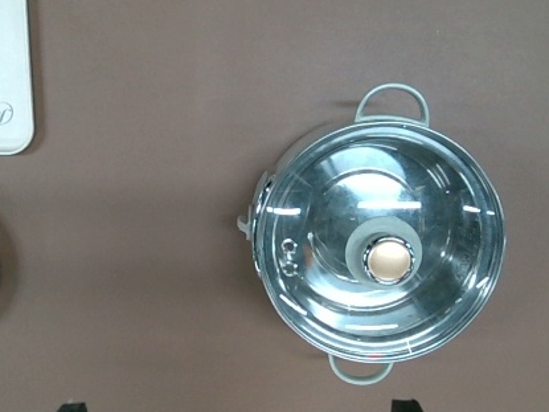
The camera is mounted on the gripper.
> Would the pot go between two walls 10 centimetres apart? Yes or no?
no
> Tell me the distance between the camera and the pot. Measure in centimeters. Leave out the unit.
46.7
